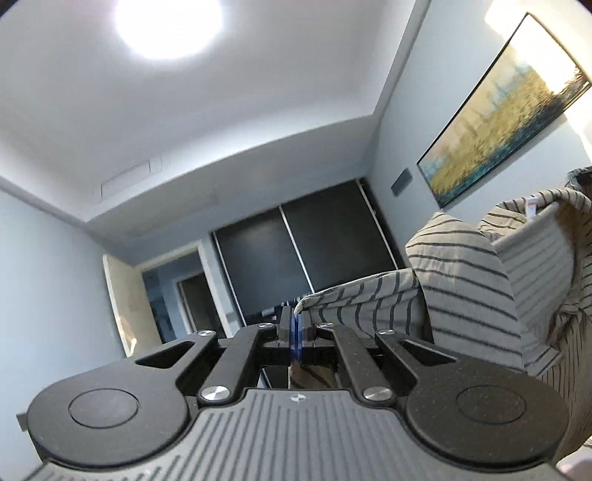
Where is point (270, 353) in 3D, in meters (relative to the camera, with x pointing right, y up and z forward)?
(-0.011, -0.040, 0.098)

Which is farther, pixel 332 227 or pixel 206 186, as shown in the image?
pixel 332 227

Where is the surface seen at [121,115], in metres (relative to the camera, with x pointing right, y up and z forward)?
(-1.139, 0.837, 1.355)

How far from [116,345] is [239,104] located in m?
2.068

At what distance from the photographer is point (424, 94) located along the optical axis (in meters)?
1.423

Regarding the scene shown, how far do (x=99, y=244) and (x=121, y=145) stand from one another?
100.4 cm

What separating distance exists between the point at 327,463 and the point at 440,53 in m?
1.703

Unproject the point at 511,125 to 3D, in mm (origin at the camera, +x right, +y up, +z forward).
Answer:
(976, 559, 905)

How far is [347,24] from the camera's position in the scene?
1296 millimetres

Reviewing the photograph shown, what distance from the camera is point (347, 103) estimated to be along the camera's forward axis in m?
1.980

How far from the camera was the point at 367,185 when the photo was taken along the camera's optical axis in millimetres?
2851

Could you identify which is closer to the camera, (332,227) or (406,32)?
(406,32)

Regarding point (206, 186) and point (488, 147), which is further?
point (206, 186)

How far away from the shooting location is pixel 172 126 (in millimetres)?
1657

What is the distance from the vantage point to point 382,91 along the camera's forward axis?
169.4 cm

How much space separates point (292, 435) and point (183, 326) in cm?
385.9

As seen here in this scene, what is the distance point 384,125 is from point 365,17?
957 mm

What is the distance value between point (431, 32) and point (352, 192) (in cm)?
189.0

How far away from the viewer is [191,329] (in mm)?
3463

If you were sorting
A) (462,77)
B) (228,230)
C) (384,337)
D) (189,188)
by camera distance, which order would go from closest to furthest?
(384,337), (462,77), (189,188), (228,230)

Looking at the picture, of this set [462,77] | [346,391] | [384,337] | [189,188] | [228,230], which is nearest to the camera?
[346,391]

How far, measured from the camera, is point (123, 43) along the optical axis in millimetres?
913

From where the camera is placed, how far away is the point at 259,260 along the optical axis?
2683 mm
